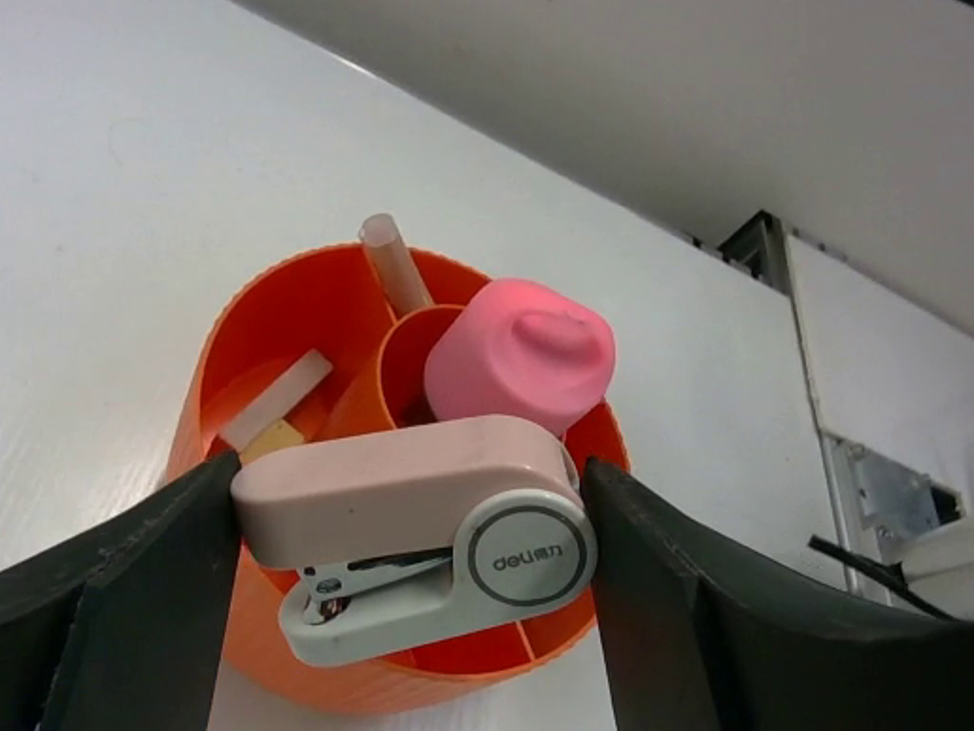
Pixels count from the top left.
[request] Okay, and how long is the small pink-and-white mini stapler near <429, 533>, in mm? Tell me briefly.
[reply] Maybe 56 mm.
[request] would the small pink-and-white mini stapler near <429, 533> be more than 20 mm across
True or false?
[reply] True
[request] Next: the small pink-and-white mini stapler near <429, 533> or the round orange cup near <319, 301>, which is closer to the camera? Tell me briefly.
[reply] The small pink-and-white mini stapler, I think.
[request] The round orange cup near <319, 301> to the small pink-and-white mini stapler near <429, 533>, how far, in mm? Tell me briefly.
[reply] I get 148 mm.
